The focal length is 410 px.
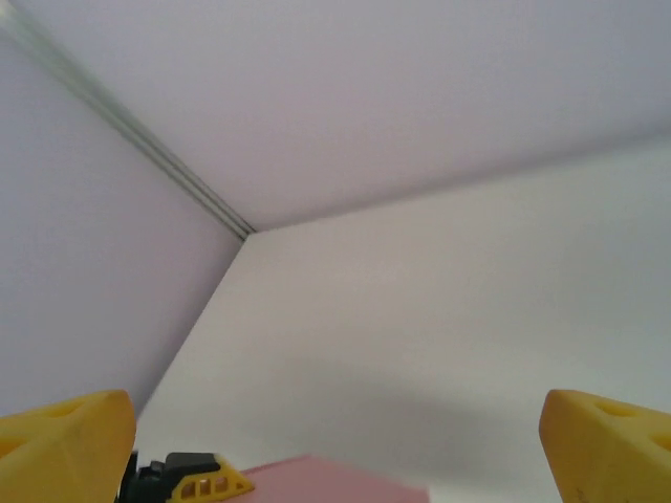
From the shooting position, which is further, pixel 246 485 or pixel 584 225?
pixel 584 225

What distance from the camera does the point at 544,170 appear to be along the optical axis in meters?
0.525

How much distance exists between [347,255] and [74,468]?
1.990 ft

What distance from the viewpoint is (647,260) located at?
1.231ft

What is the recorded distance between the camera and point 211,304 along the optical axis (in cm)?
87.1

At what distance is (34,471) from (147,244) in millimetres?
850

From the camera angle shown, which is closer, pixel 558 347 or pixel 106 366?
pixel 558 347

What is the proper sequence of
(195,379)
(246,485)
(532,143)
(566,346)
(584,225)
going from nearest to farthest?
(246,485) → (566,346) → (584,225) → (532,143) → (195,379)

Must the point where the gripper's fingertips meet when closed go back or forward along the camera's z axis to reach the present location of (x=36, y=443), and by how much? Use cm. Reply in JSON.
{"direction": "back", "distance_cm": 2.7}

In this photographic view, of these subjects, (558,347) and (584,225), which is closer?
(558,347)

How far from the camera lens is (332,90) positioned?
0.586 meters

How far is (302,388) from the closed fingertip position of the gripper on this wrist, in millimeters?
477

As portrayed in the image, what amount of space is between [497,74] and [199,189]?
0.662m

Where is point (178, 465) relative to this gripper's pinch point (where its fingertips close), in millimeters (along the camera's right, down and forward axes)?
(-112, 114, 189)

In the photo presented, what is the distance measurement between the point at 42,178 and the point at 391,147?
61.3 cm

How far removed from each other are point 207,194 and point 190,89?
0.283 m

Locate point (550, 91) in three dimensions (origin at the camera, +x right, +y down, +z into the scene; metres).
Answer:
(0.251, -0.188, 0.478)

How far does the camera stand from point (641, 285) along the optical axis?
36.6cm

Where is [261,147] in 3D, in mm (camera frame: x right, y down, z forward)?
(-138, -188, 744)

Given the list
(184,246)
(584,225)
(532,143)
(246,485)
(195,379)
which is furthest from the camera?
(184,246)

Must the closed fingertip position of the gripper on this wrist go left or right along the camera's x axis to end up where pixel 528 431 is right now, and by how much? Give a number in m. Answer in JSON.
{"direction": "right", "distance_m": 0.163}

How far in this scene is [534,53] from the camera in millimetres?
449

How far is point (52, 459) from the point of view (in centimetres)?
6.8

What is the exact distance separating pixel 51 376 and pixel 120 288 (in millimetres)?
186

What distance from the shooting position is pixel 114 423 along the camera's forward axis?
8.6 centimetres

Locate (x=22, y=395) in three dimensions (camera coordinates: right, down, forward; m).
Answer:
(-0.523, 0.241, 0.673)

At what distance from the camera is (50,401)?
69.9cm
